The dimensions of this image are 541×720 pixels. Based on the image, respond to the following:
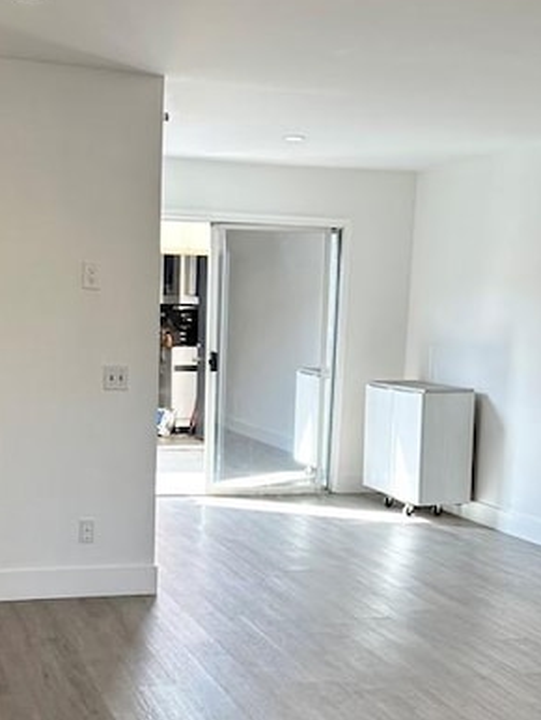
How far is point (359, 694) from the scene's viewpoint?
13.0 feet

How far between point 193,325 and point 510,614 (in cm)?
555

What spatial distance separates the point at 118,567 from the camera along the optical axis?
5.14 metres

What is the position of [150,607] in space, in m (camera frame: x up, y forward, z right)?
(-1.15, 4.99, -0.56)

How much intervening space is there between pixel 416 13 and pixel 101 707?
104 inches

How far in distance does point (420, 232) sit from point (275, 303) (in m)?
1.18

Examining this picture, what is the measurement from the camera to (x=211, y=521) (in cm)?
709

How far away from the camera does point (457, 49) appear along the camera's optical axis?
176 inches

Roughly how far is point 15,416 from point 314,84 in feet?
6.70

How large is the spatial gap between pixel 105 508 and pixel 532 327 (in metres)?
3.13

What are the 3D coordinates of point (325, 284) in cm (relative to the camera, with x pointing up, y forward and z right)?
(55, 833, 40)

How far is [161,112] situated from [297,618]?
7.83 ft

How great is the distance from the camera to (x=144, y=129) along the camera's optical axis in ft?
16.7

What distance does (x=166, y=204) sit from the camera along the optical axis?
25.7ft

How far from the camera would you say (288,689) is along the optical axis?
13.1 feet

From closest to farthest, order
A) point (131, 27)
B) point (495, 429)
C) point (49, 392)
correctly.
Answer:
1. point (131, 27)
2. point (49, 392)
3. point (495, 429)

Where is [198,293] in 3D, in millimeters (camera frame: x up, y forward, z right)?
(516, 8816, -576)

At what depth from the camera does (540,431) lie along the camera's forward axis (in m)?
6.81

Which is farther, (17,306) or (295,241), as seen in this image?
(295,241)

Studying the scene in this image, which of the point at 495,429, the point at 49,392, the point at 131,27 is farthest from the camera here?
the point at 495,429

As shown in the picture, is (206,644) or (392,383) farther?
(392,383)

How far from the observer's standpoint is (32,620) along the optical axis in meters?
4.68

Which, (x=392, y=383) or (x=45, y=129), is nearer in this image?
(x=45, y=129)
